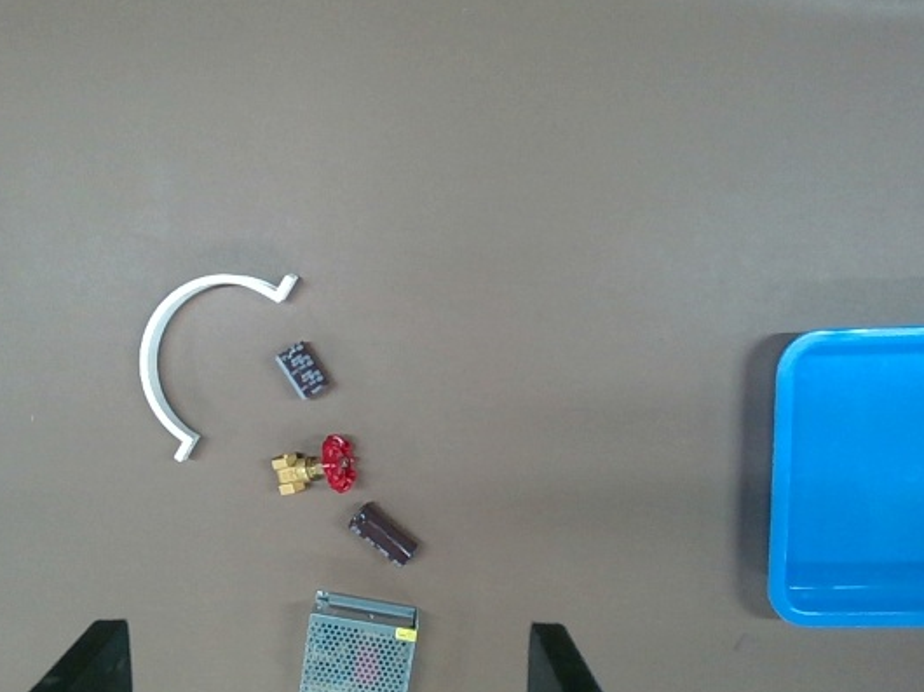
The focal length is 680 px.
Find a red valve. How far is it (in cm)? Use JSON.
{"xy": [337, 457], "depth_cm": 59.8}
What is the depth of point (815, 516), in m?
0.612
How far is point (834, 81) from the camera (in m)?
0.573
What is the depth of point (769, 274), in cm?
59.4
